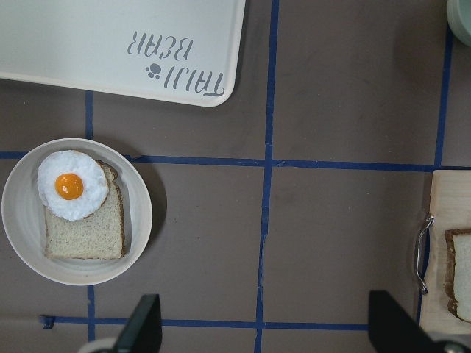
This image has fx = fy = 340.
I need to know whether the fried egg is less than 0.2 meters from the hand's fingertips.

No

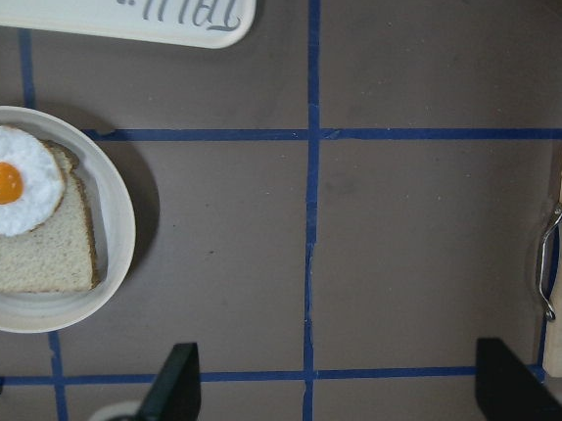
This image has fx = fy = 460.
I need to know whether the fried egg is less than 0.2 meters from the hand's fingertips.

No

